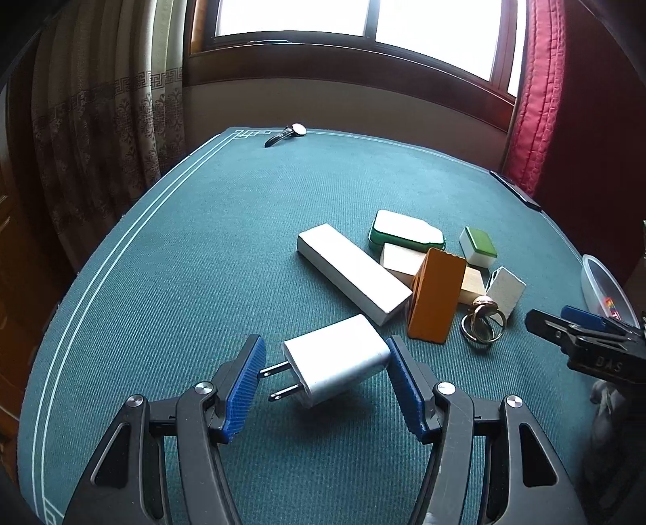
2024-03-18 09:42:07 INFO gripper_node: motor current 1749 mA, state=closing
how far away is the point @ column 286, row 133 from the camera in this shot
403 mm
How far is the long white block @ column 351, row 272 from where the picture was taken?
167 mm
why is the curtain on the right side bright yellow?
it isn't yellow, the curtain on the right is a pinkish red.
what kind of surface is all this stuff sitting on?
it's on a teal, cloth-like tabletop with pale lines along its border, near a window.
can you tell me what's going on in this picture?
a gripper with blue pads is around a white charger plug over a teal table, with some small blocks and metal rings behind it.
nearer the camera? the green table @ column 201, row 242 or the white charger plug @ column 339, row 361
the white charger plug
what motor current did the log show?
1749 mA
